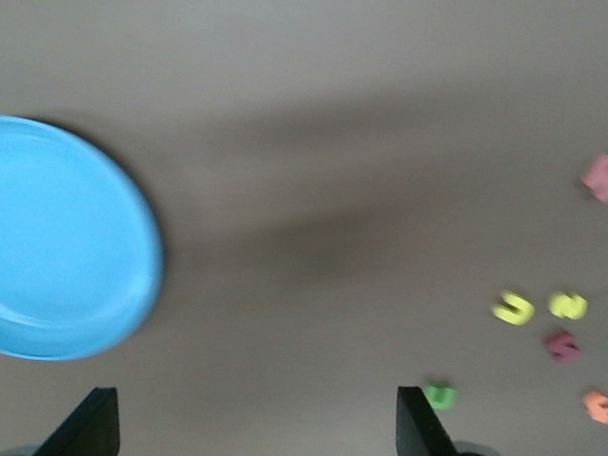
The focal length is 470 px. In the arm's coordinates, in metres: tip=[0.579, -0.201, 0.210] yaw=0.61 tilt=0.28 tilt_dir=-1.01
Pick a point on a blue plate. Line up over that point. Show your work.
Blue plate: at (29, 249)
Where the gripper would land: (278, 198)
Offset right in the picture ~ -0.199 m
Offset up in the picture ~ -0.037 m
Picture right, in the arm's axes = (cos(yaw), sin(yaw)) = (cos(0.61), sin(0.61)) = (0.820, 0.573)
Picture up, in the arm's axes = (-sin(yaw), cos(yaw)) = (-0.573, 0.820)
Move = offset right * picture right + offset up * picture up = -0.199 * (0.820, 0.573) + (-0.037) * (-0.573, 0.820) = (-0.142, -0.144) m
Target = tip + move = (0.579, -0.201) + (-0.142, -0.144) = (0.437, -0.345) m
Length of the move = sqrt((-0.142)**2 + (-0.144)**2) = 0.202 m
Lined up before moving (within 0.02 m)? 0.202 >= 0.02, so no
